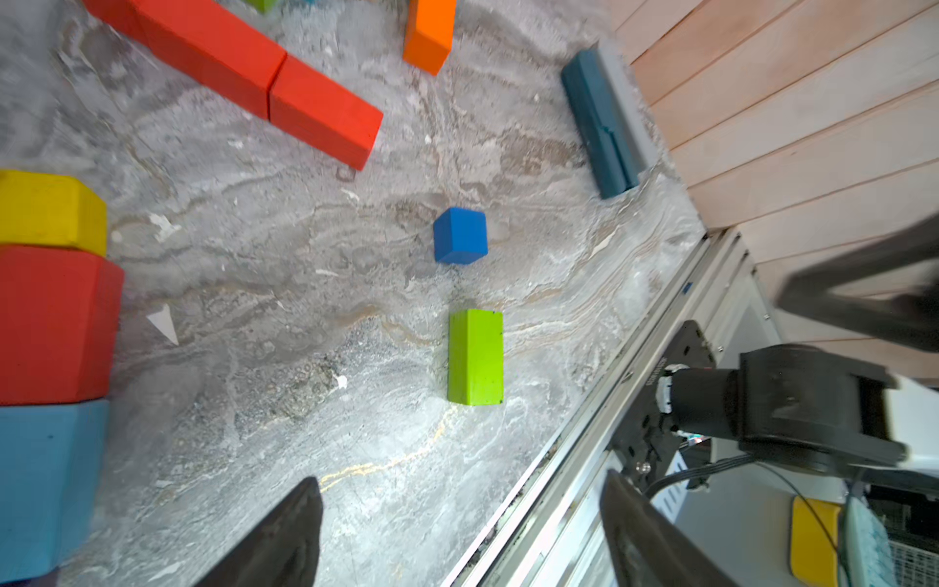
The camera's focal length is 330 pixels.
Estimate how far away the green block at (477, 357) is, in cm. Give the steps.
True size ≈ 3.8 cm
Edges: (449, 357), (503, 357)
Apparent size = 503 - 449 = 54 px
Distance from the camera = focal length × true size / apparent size = 330 × 3.8 / 54 = 23.2 cm
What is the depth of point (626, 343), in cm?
34.7
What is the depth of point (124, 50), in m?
0.17
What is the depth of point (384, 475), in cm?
21.2
